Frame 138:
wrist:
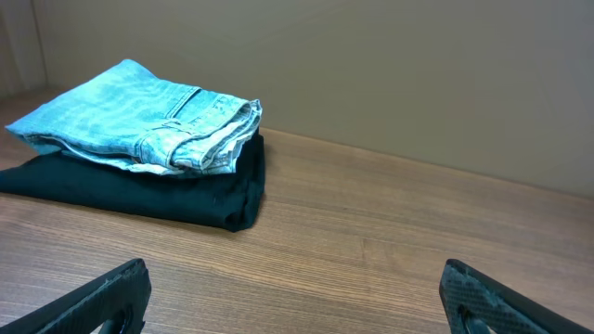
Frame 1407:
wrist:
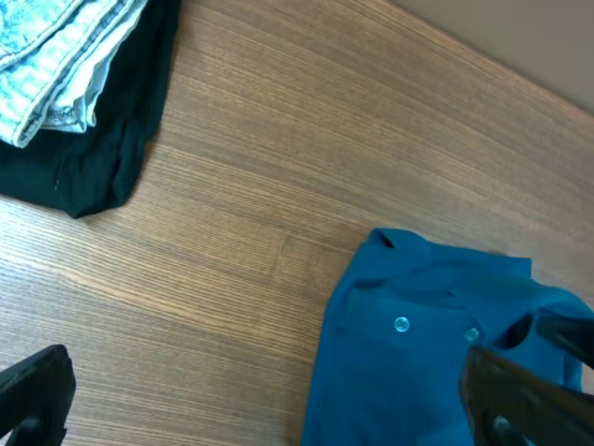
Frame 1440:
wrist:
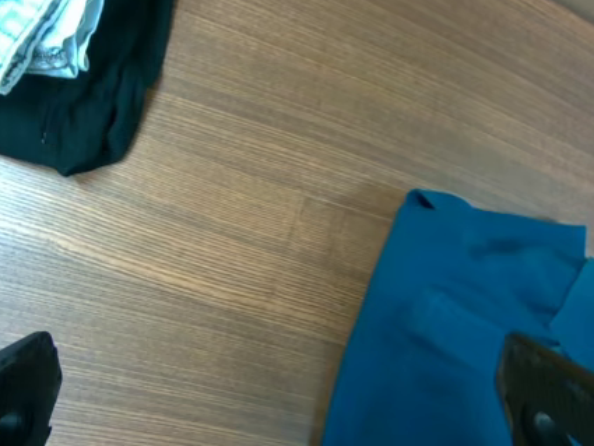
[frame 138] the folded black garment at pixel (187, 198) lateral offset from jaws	Left by 0.12 m.
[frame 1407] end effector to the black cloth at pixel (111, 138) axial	0.24 m.
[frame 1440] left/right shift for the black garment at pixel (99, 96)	Left by 0.12 m.
